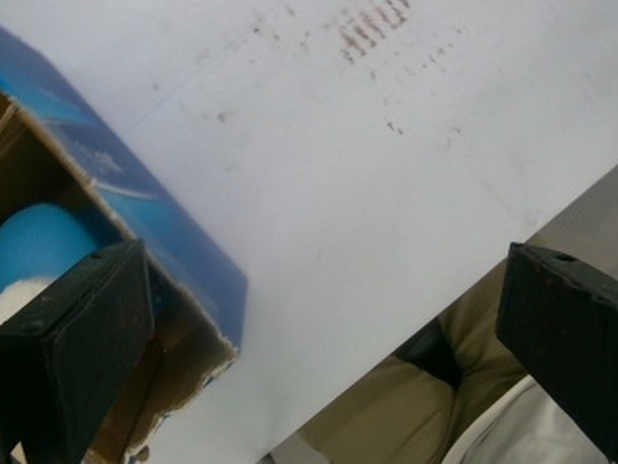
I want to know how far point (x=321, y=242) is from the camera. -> 14.8 in
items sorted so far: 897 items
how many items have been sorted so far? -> 897 items have been sorted so far.
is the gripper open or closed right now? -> it's wide open
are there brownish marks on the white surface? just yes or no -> yes
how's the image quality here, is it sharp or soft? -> it's a bit soft and grainy, with fairly dim lighting.
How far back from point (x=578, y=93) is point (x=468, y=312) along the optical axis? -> 7.5 in
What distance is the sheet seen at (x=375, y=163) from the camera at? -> 14.8 in
